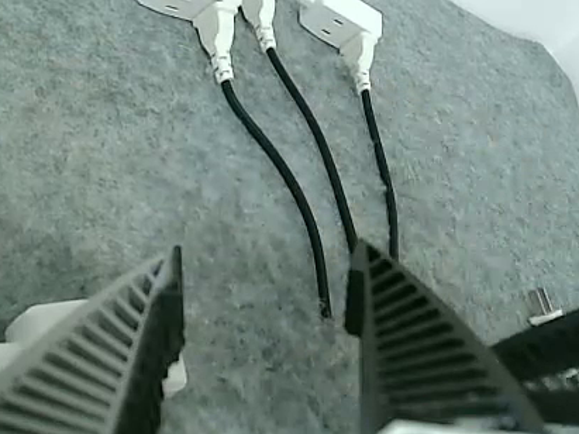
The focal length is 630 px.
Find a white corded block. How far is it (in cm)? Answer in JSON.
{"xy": [337, 16], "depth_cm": 40.1}
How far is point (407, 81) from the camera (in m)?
0.474
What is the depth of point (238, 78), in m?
0.338
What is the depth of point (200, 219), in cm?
26.5
